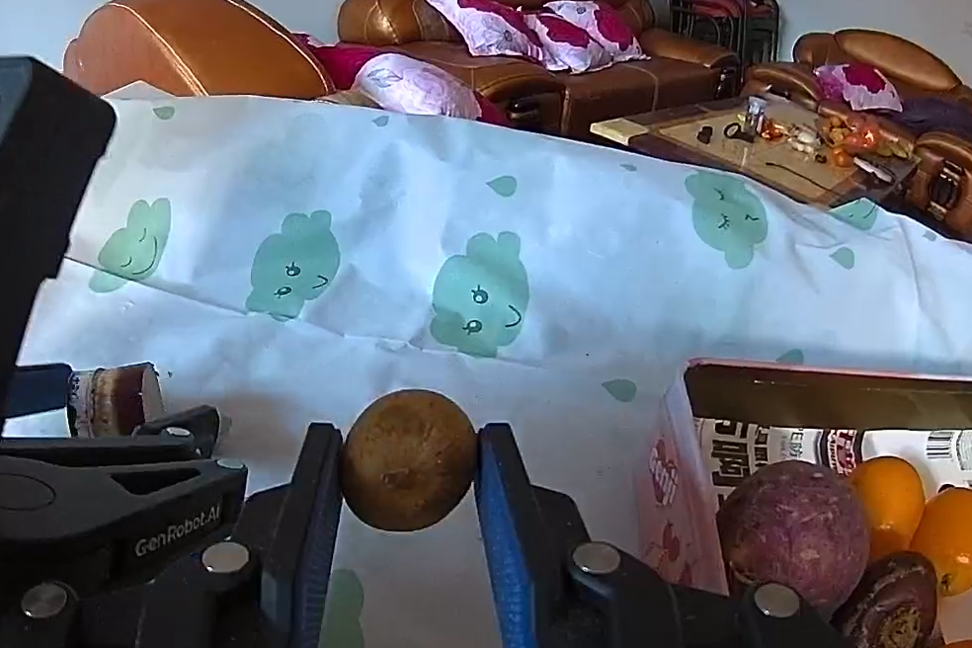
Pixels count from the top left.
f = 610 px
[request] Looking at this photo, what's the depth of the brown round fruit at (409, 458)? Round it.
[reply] 0.11 meters
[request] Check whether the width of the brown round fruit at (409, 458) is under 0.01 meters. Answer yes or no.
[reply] no
